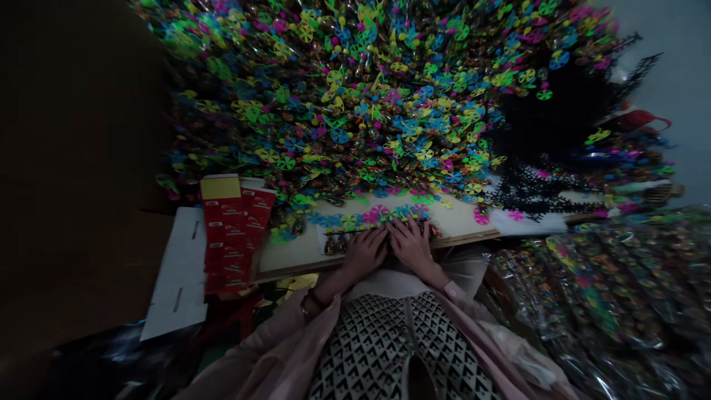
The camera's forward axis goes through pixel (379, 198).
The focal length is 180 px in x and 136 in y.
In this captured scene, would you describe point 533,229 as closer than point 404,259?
No

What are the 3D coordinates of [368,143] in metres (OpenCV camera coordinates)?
(-0.028, -0.192, 0.464)

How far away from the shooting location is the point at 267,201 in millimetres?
415

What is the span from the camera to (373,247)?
1.197ft

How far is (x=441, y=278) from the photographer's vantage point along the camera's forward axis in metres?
0.36

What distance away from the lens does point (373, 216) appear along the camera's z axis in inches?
18.39

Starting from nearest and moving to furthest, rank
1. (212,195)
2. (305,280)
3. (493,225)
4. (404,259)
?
(404,259) → (212,195) → (493,225) → (305,280)

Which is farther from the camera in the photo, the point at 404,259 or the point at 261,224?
the point at 261,224

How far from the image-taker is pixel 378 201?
50.2 centimetres

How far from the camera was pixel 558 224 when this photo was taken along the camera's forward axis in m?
0.53

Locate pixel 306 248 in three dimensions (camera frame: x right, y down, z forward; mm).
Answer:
(-191, 173, 465)

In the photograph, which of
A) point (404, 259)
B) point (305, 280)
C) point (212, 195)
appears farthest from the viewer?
point (305, 280)

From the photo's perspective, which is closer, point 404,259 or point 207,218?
point 404,259

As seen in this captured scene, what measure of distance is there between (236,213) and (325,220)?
205mm

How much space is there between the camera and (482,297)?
3.383 feet

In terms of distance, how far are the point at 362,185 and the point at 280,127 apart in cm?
26.9

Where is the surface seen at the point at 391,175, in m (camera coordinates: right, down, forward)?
(0.036, -0.092, 0.517)

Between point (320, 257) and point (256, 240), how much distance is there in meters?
0.16

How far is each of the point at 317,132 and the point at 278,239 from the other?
356 millimetres

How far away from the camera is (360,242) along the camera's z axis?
376 mm

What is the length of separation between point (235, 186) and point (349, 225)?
0.29 m

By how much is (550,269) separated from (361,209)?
591mm

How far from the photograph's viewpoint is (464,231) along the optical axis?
499 millimetres
